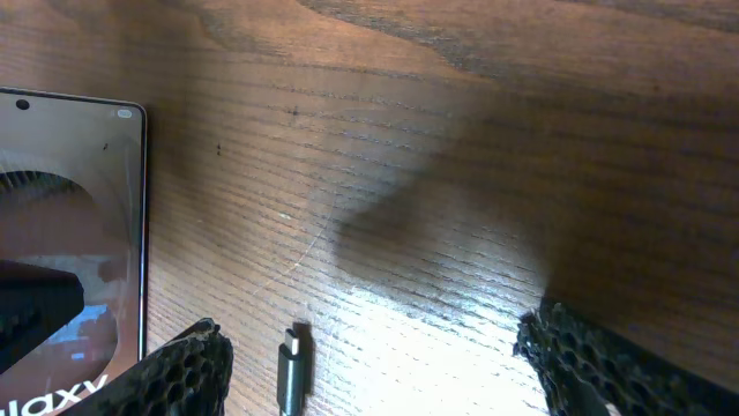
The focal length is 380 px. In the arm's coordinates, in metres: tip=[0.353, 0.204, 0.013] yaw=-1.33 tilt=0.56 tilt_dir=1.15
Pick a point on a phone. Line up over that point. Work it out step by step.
Phone: pixel (73, 138)
Going straight down, the gripper lands at: (399, 313)
Gap right in the picture ≈ -0.116 m
Gap up in the picture ≈ 0.055 m
Picture right, in the arm's axes = (cos(yaw), sin(yaw)) = (cos(-1.33), sin(-1.33)) = (0.238, -0.971)
Picture up, in the arm's axes = (-sin(yaw), cos(yaw)) = (0.971, 0.238)
Move = gap right × picture right + gap up × picture up = -0.116 × (0.238, -0.971) + 0.055 × (0.971, 0.238) = (0.026, 0.126) m
Goal = tip + move = (0.353, 0.204) + (0.026, 0.126) = (0.379, 0.330) m
Length of the move = √(0.026² + 0.126²) = 0.129 m
Lined up before moving (within 0.02 m)? 0.129 ≥ 0.02, so no
